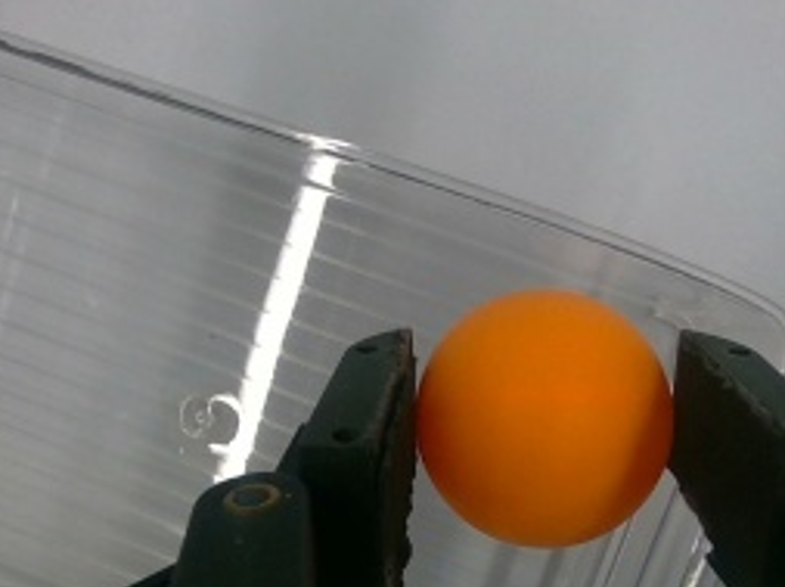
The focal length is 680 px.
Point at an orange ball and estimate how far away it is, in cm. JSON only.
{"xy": [547, 417], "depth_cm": 7.8}
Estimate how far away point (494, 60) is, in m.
0.19
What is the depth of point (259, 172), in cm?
19.9
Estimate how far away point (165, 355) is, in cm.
20.6
